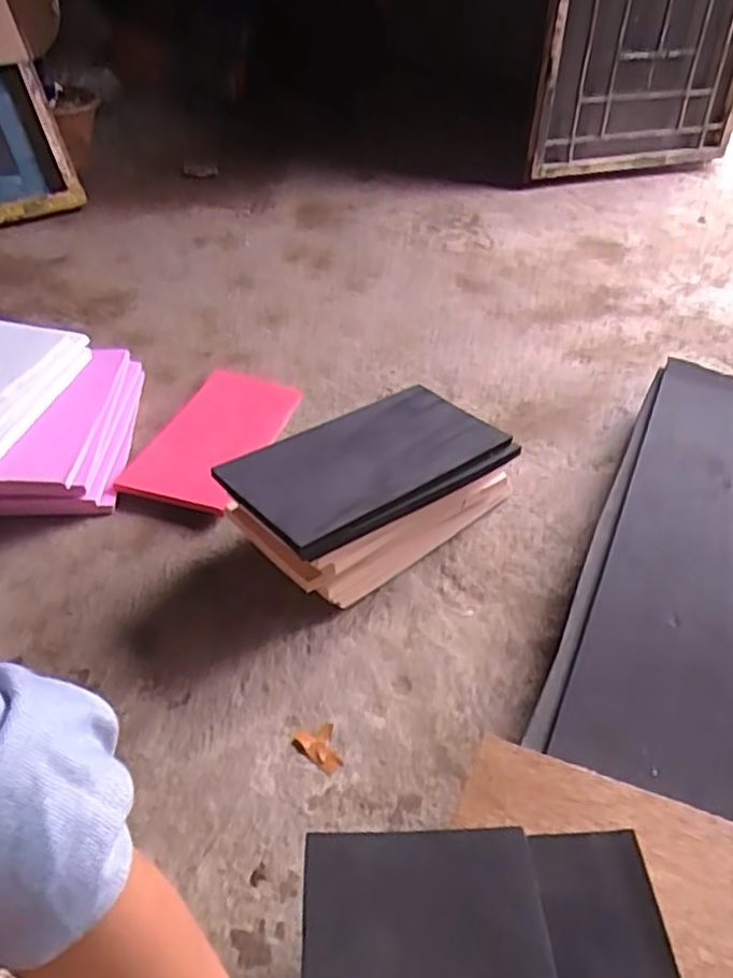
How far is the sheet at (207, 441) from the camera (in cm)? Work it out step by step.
Opposite edges: (115, 488), (300, 392)
Real span ≈ 28.0 cm
Apparent span = √((300 − 115)² + (488 − 392)²) = 208 px
Focal length ≈ 730 px
Depth = focal length × real span ÷ apparent span = 730 × 28.0 ÷ 208 = 98.3 cm
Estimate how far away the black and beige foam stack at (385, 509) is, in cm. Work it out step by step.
Opposite edges: (257, 548), (516, 443)
Real span ≈ 30.8 cm
Apparent span = √((516 − 257)² + (548 − 443)²) = 279 px
Depth = focal length × real span ÷ apparent span = 730 × 30.8 ÷ 279 = 80.6 cm
